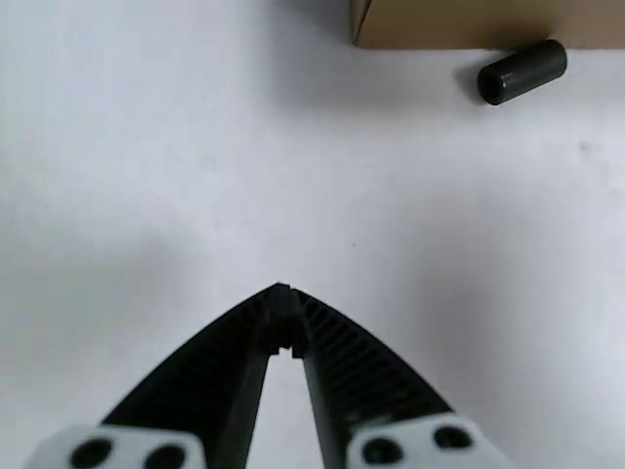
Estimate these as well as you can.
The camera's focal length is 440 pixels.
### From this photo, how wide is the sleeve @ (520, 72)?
1.8cm.

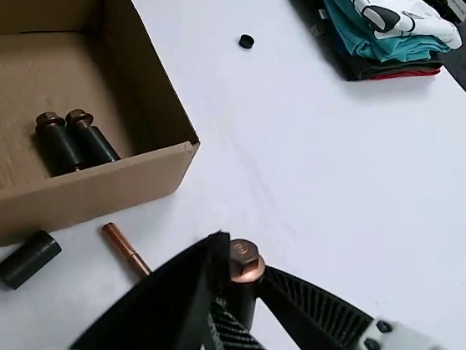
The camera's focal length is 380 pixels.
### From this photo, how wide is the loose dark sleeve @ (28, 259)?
1.7cm.

